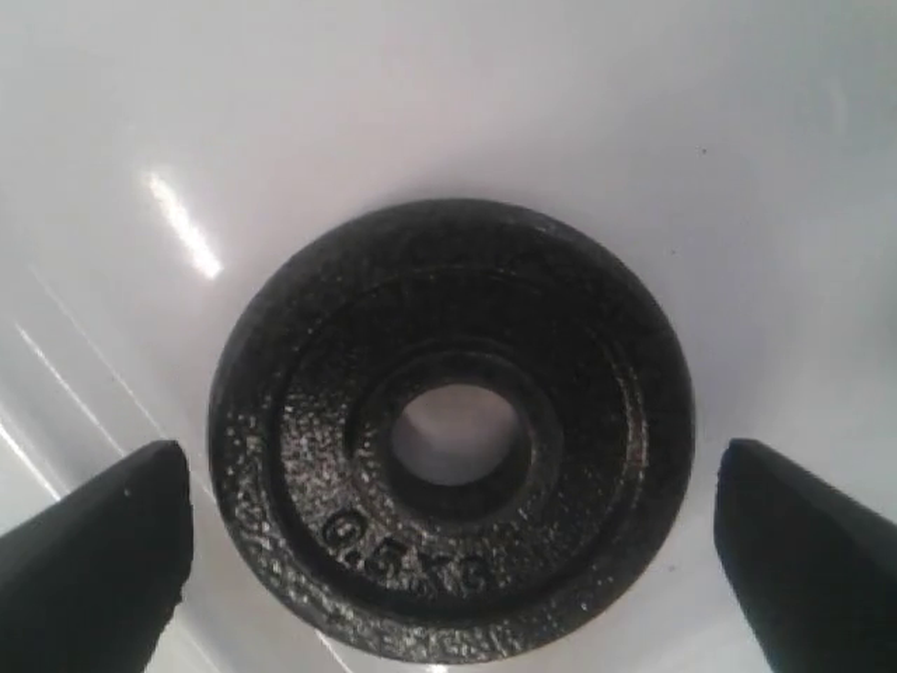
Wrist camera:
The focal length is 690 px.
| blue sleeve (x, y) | Can't see any blue sleeve. |
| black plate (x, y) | (x=452, y=428) |
